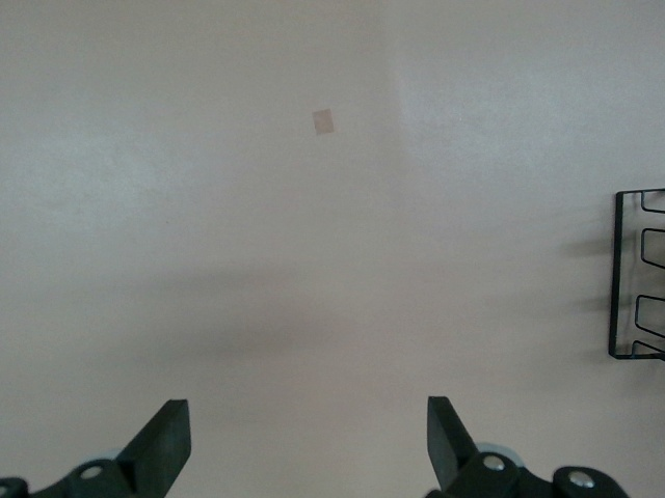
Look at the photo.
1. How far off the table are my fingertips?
Approximately 38.6 centimeters
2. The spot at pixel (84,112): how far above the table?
Approximately 0.0 centimeters
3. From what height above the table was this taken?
Approximately 53.9 centimeters
